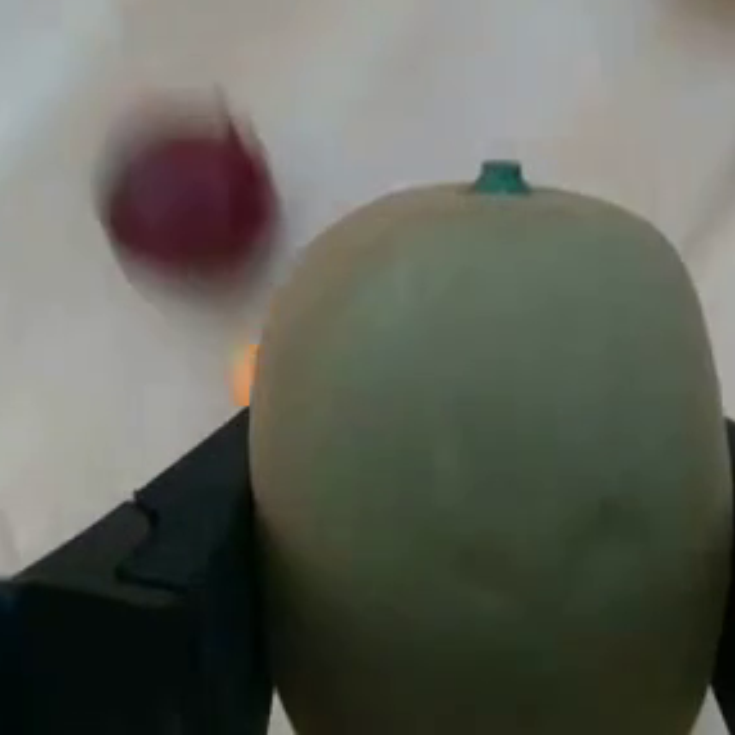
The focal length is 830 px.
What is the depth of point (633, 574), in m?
0.076
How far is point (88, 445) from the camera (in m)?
0.237
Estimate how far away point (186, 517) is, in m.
0.072
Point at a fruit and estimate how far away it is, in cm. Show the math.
Position in the image: (492, 453)
Endpoints: (253, 448), (726, 448)
Apparent size = 726 - 253 = 473 px
Real size: about 4.7 cm
Depth = focal length * real size / apparent size = 830 * 4.7 / 473 = 8.2 cm
